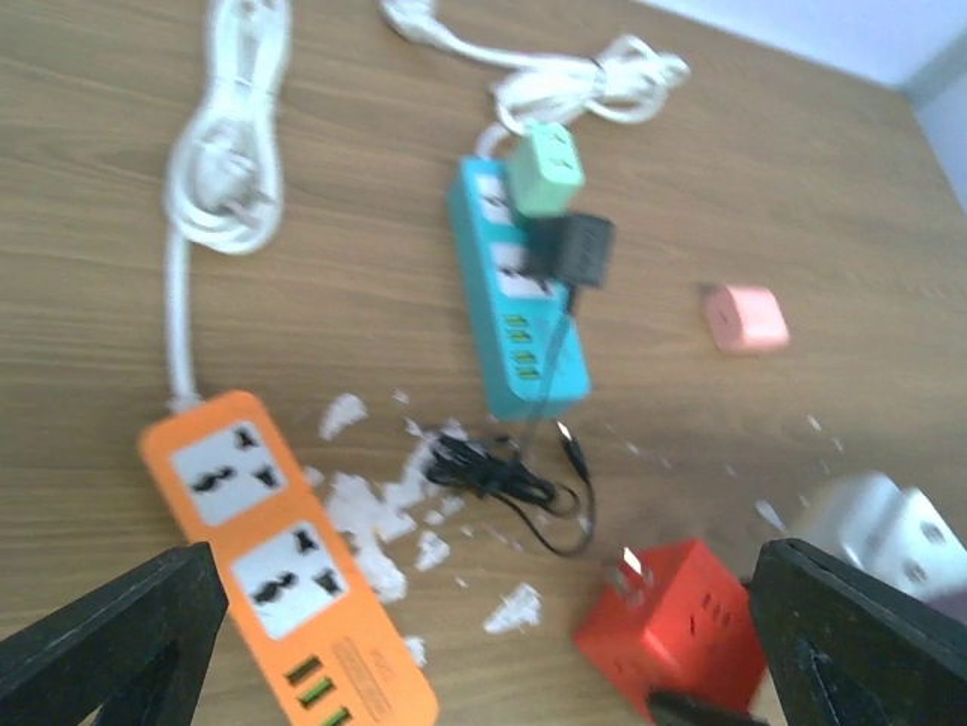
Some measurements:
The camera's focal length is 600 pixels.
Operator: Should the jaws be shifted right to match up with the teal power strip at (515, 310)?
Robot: yes
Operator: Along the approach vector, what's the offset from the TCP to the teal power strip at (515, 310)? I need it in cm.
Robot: about 23.6 centimeters
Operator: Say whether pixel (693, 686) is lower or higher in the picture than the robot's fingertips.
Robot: lower
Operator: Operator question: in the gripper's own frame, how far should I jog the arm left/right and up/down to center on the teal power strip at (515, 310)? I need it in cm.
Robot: 1.8 centimeters to the right, 3.9 centimeters down
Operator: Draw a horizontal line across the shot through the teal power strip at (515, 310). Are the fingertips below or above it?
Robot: below
